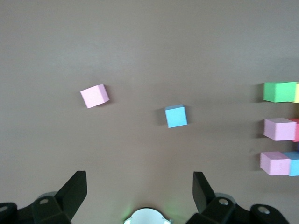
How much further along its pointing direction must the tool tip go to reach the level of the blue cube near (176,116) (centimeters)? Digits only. 42.3
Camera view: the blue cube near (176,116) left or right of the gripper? right
